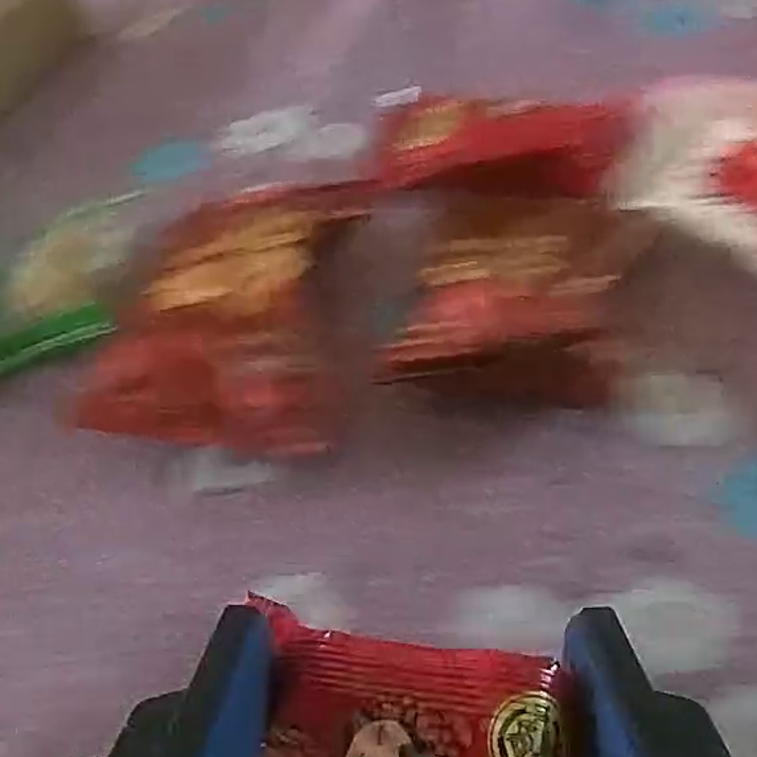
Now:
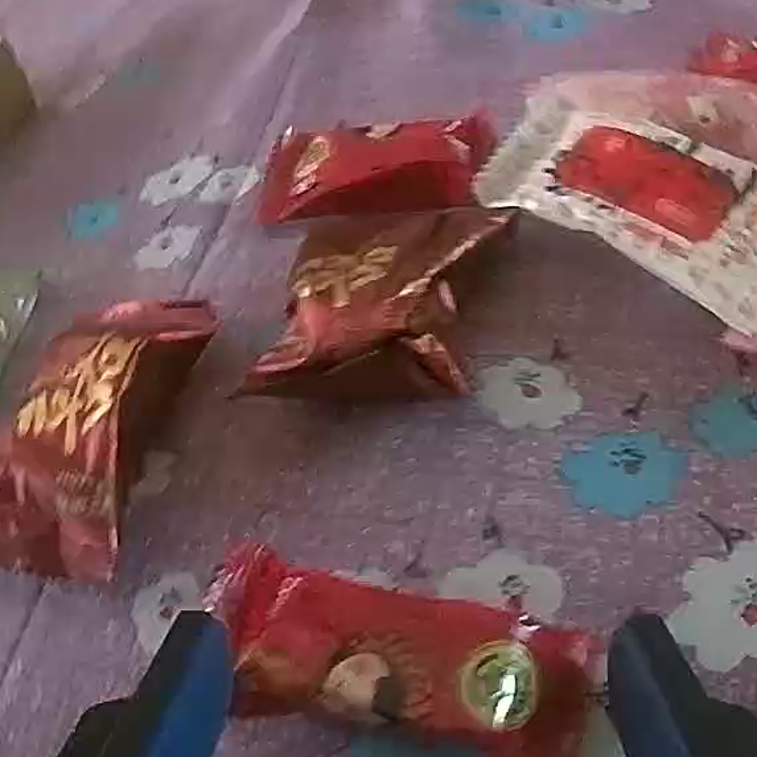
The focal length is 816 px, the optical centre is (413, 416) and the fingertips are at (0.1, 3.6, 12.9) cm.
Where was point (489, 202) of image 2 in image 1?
[625, 200]
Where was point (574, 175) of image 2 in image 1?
[722, 184]
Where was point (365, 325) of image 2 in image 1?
[538, 319]
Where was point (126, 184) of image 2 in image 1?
[201, 130]
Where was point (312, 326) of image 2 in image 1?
[479, 313]
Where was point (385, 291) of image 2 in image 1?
[552, 284]
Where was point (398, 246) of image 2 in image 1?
[564, 236]
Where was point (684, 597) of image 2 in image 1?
out of view
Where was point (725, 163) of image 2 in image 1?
out of view
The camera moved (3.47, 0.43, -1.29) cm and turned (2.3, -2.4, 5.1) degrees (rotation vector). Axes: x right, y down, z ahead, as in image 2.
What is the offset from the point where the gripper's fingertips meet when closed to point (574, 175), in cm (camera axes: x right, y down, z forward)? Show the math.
Same point in image 1: (722, 184)
Lens distortion: too large to triangulate
Estimated depth ≈ 17.6 cm
Right of the camera ≈ 3.6 cm
Down from the camera ≈ -5.5 cm
From the fingertips = (right, down, depth) − fingertips = (3.6, -5.5, 17.6) − (0.1, 3.6, 12.9) = (3.5, -9.1, 4.7) cm
If I closed now, would that point be between the fingertips? no
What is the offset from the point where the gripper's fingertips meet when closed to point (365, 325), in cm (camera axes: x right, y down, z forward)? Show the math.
Same point in image 1: (538, 319)
Lens distortion: small
Corrected for the turn = (538, 319) rotated by (-2.3, 2.4, -5.1) degrees = (565, 339)
Disparity in x = 565 − 365 = 200 px
Pixels from centre = 565 − 413 = 152 px
Depth = (focal length × move right − pixels from centre × move ahead) / disparity = (816 × 3.47 − 152 × (-1.29)) / 200 = (2831.52 − (-196.08)) / 200 = 3027.6 / 200 = 15.1 cm
Right of the camera = (x − centre x) × depth / focal length = (365 − 413) × 15.1 / 816 = -0.9 cm
Down from the camera = (y − centre y) × depth / focal length = (325 − 416) × 15.1 / 816 = -1.7 cm
From the fingertips = (right, down, depth) − fingertips = (-0.9, -1.7, 15.1) − (0.1, 3.6, 12.9) = (-1.0, -5.3, 2.2) cm
If I closed now, would that point be between the fingertips? no
